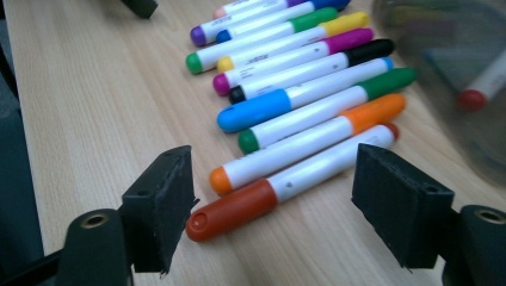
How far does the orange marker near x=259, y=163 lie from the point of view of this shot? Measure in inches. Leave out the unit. 5.6
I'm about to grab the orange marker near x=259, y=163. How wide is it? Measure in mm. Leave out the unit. 14
